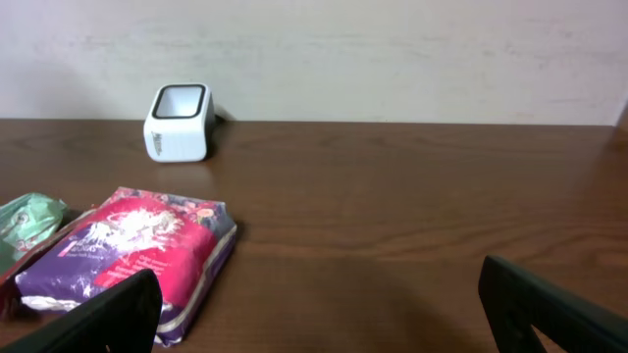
Is the purple-pink pouch at (x=164, y=233) more than 0.1 metres distant from the gripper fingertips along a straight line?
Options: Yes | No
Yes
Taking the purple-pink pouch at (x=164, y=233) as the fixed target, in which direction, right or left, must the green packet at (x=31, y=215) travel within the frame?
Options: right | left
right
